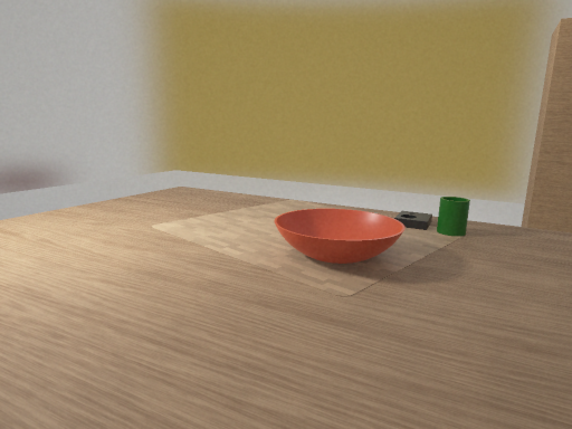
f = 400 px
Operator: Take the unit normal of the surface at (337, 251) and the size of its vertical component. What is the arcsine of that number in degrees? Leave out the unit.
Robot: 40
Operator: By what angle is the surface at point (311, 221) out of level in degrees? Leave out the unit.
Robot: 52
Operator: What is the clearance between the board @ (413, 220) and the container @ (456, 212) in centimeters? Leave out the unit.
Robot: 1.6
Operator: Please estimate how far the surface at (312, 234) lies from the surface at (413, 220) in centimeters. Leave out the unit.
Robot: 20.6
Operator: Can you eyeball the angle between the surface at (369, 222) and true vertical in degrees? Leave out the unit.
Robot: 35
